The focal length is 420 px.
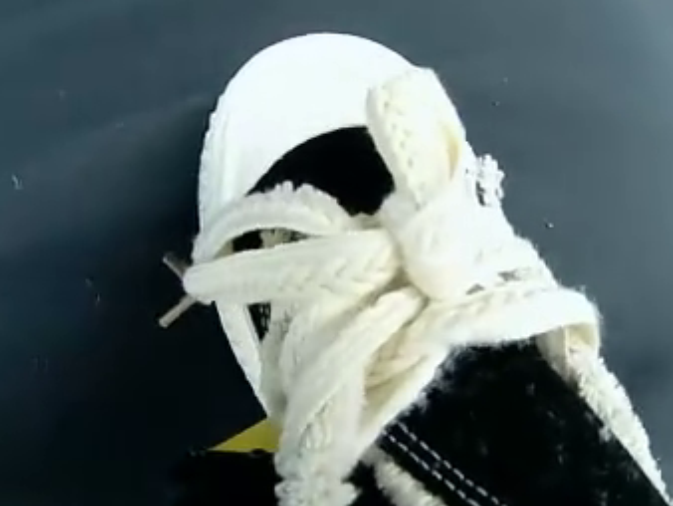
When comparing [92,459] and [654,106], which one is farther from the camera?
[654,106]

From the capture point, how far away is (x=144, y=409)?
13.6 centimetres

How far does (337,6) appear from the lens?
176mm

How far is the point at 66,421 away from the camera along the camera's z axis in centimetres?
12.8

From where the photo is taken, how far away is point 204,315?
0.476 ft

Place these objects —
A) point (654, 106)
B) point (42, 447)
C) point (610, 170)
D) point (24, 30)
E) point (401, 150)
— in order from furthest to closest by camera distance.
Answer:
point (654, 106) > point (610, 170) > point (24, 30) > point (42, 447) > point (401, 150)

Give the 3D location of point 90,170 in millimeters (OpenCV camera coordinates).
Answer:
(-96, -33, 144)

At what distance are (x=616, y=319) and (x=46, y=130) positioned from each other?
28.6 centimetres

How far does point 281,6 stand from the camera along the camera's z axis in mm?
171

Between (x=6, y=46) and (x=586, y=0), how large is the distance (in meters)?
0.36

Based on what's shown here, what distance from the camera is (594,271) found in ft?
0.61

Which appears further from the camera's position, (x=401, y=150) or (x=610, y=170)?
(x=610, y=170)

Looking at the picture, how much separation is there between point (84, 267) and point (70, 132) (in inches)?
2.28

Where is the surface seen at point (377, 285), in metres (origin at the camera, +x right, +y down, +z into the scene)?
(0.007, 0.006, 0.071)

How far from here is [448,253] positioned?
68mm

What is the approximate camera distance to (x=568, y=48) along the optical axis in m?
0.21

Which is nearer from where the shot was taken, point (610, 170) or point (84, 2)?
point (84, 2)

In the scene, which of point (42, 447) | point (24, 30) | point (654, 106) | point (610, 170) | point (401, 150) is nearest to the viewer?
point (401, 150)

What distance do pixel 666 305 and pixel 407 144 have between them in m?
0.23

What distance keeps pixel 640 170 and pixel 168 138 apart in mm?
257

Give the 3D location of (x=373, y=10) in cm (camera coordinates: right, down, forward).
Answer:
(1.9, -11.7, 18.0)

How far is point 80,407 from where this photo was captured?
0.13 metres

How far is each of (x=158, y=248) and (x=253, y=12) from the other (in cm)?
11.4
